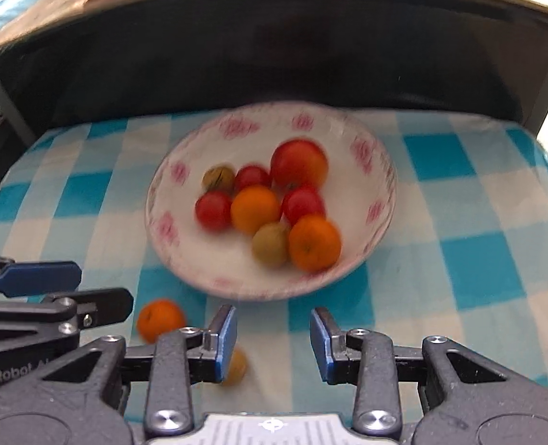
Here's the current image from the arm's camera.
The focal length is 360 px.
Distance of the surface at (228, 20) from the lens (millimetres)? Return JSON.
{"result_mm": 260}
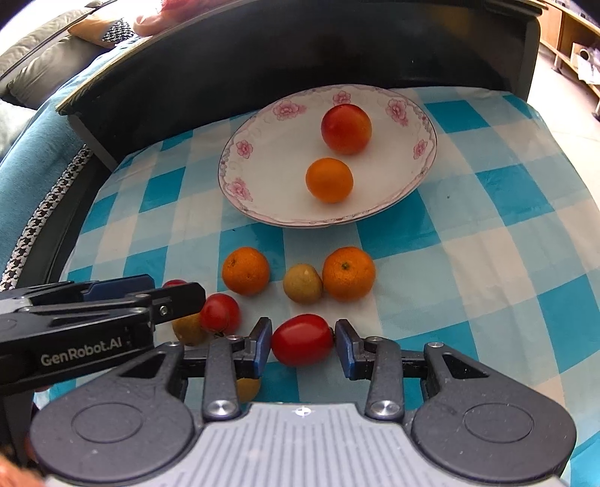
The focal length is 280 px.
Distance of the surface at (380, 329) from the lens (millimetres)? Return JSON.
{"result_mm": 162}
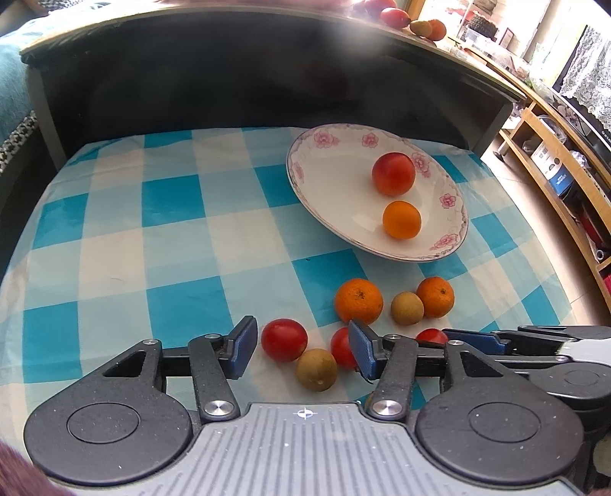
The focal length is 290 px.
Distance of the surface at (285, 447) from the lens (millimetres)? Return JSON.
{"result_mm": 49}
